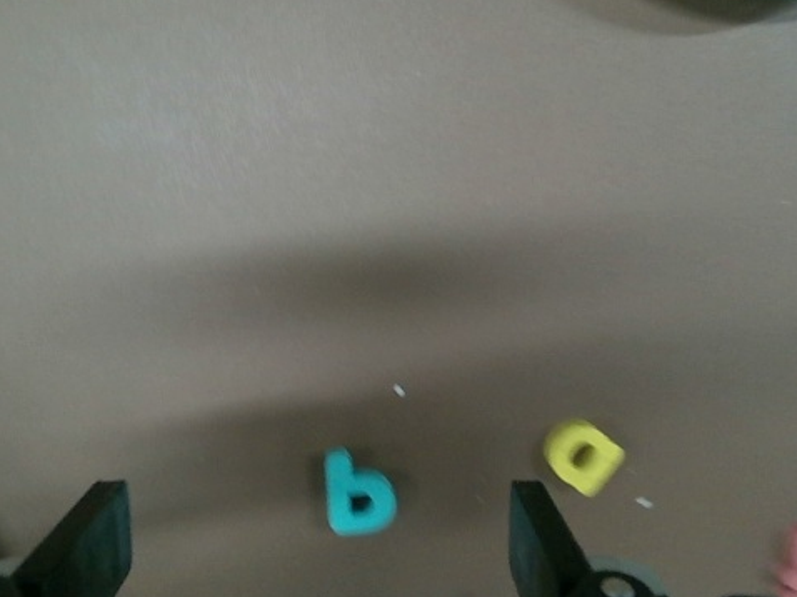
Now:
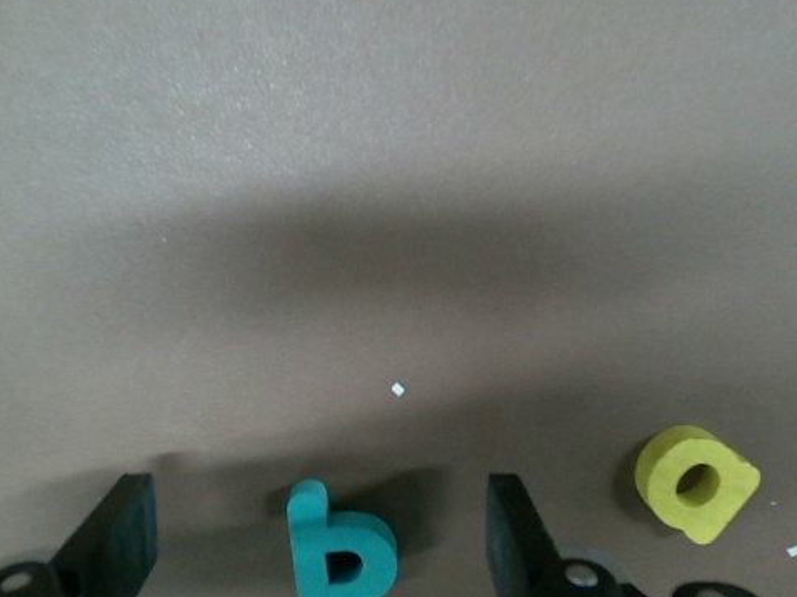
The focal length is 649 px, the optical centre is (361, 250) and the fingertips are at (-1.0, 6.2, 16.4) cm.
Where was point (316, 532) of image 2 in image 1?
[343, 480]
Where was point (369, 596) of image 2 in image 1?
[377, 525]
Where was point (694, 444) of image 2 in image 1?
[580, 429]
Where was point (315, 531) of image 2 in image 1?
[343, 479]
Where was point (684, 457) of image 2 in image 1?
[574, 437]
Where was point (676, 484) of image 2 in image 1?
[569, 455]
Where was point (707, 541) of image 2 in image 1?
[591, 494]
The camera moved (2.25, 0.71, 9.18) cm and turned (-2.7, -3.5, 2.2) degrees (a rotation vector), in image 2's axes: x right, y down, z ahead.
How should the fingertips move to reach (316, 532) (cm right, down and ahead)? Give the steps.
Match in image 1: (343, 480)
Lens distortion: small
With the camera's turn undone = (343, 480) rotated by (2.7, 3.5, -2.2) degrees = (391, 446)
Disparity in y = 446 - 532 = -86 px
Pixels from centre = 446 - 250 = 196 px
Depth = (focal length * move down - pixels from centre * move ahead) / disparity = (649 * 0.71 - 196 * 9.18) / (-86) = (460.79 - 1799.28) / (-86) = -1338.49 / (-86) = 15.6 cm
Right of the camera = (x - centre x) * depth / focal length = (316 - 361) * 15.6 / 649 = -1.1 cm
Down from the camera = (y - centre y) * depth / focal length = (532 - 250) * 15.6 / 649 = 6.8 cm
From the fingertips = (right, down, depth) - fingertips = (-1.1, 6.8, 15.6) - (-1.0, 6.2, 16.4) = (-0.1, 0.6, -0.8) cm
Would closing now pinch that exact spot? yes
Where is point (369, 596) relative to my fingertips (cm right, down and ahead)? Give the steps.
Match in image 1: (377, 525)
Lens distortion: small
With the camera's turn undone = (377, 525) rotated by (2.7, 3.5, -2.2) degrees = (426, 489)
Disparity in y = 489 - 596 = -107 px
Pixels from centre = 489 - 250 = 239 px
Depth = (focal length * move down - pixels from centre * move ahead) / disparity = (649 * 0.71 - 239 * 9.18) / (-107) = (460.79 - 2194.02) / (-107) = -1733.23 / (-107) = 16.2 cm
Right of the camera = (x - centre x) * depth / focal length = (369 - 361) * 16.2 / 649 = 0.2 cm
Down from the camera = (y - centre y) * depth / focal length = (596 - 250) * 16.2 / 649 = 8.6 cm
From the fingertips = (right, down, depth) - fingertips = (0.2, 8.6, 16.2) - (-1.0, 6.2, 16.4) = (1.2, 2.4, -0.2) cm
Would closing now pinch that exact spot? no
